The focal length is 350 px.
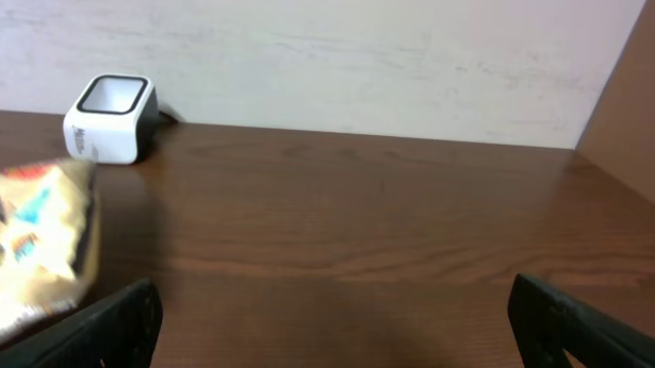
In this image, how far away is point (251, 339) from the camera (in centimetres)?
26.3

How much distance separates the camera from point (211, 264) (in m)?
0.325

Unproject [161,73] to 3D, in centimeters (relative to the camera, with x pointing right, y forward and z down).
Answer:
(-26.9, 55.6, -17.8)

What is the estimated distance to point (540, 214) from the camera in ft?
1.515

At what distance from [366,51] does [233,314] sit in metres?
0.450

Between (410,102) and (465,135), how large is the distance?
13.3 cm

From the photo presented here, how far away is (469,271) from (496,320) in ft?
0.193

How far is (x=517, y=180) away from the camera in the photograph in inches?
21.31

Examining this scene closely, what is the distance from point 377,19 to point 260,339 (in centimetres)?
48.5

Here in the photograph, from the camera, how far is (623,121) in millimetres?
585

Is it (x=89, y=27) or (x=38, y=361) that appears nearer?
(x=38, y=361)

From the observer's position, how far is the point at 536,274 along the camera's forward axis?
0.359m

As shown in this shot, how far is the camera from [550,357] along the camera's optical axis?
0.270 ft

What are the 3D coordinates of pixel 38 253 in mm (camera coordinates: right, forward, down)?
(-176, 209, 43)

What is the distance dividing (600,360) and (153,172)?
1.567 ft

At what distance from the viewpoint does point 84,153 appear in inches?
17.50

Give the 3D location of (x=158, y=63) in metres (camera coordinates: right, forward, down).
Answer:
(-0.270, 0.548, -0.193)

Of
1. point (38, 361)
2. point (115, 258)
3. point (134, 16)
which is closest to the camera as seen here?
point (38, 361)

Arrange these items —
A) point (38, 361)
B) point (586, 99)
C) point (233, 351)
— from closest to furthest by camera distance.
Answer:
point (38, 361), point (233, 351), point (586, 99)

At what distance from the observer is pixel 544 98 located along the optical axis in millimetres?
625

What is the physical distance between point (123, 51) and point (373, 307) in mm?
533

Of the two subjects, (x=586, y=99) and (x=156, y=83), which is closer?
(x=156, y=83)
